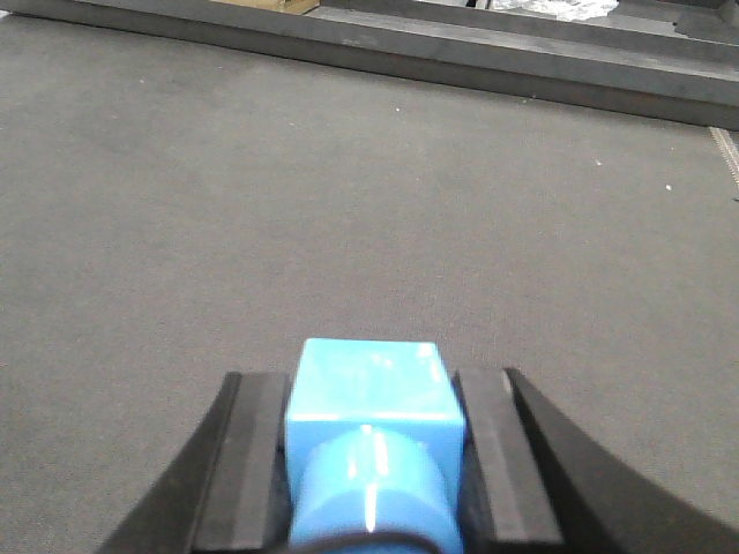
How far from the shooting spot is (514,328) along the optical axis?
567 millimetres

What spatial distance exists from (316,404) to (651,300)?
604 mm

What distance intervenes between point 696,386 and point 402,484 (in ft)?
1.765

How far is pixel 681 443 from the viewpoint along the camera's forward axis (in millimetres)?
480

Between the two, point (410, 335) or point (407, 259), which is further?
point (407, 259)

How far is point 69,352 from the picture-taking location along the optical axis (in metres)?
0.502

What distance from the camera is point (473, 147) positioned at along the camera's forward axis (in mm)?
833

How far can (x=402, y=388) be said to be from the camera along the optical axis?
0.103 m

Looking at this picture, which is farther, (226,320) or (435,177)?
(435,177)

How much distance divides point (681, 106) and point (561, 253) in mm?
447

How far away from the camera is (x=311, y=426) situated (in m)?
0.094

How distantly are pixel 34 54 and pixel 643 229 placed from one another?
98.0cm

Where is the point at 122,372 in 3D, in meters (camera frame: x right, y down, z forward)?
(-0.210, 0.097, 0.490)

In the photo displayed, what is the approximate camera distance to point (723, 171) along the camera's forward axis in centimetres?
83.6

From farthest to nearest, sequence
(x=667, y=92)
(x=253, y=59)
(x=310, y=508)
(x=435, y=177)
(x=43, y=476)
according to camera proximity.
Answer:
(x=253, y=59) → (x=667, y=92) → (x=435, y=177) → (x=43, y=476) → (x=310, y=508)

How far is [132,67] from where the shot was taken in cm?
95.0

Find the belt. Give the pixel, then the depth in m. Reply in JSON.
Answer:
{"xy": [348, 173], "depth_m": 0.758}

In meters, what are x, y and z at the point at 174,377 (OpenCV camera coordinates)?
(-0.166, 0.102, 0.489)
